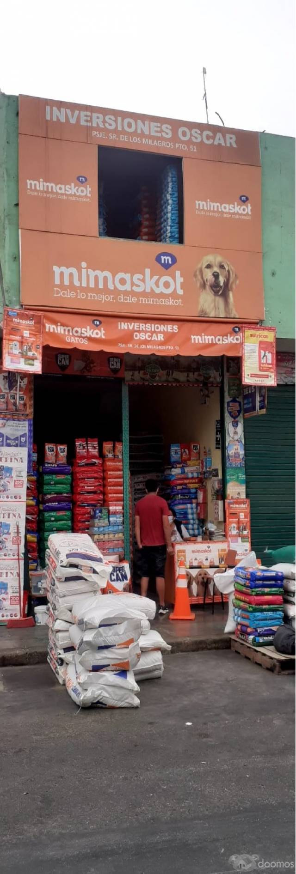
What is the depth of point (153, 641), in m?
6.684
